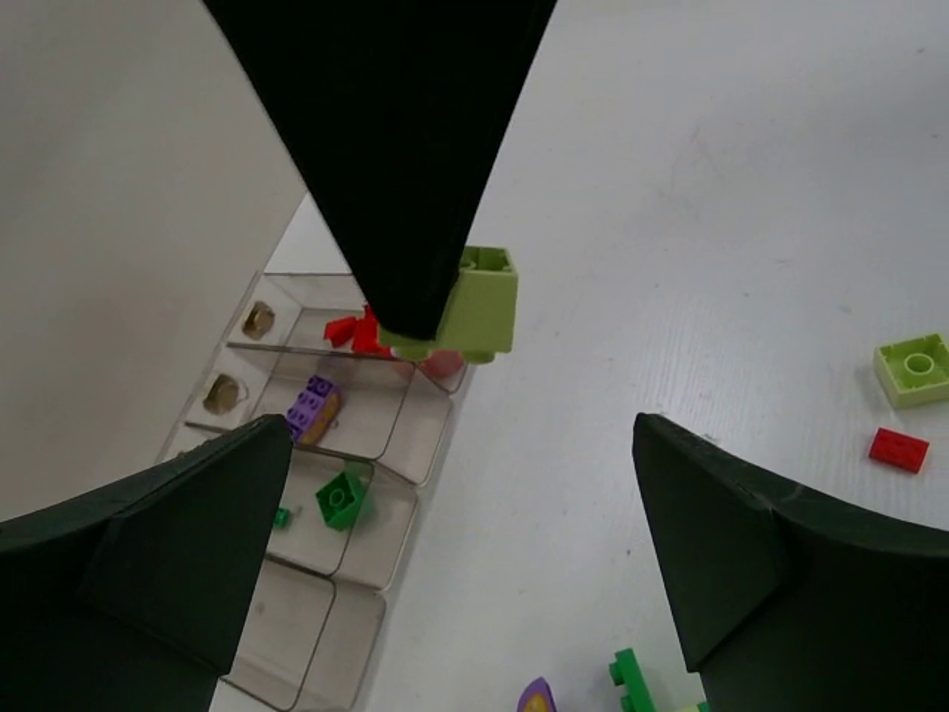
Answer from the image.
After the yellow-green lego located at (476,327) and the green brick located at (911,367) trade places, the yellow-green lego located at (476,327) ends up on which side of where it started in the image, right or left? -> right
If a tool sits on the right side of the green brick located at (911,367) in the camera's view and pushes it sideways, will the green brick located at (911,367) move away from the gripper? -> no
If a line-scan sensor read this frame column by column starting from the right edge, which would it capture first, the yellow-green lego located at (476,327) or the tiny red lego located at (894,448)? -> the tiny red lego
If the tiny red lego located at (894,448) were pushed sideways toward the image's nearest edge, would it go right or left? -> right
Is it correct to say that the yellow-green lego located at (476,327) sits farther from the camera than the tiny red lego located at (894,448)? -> no
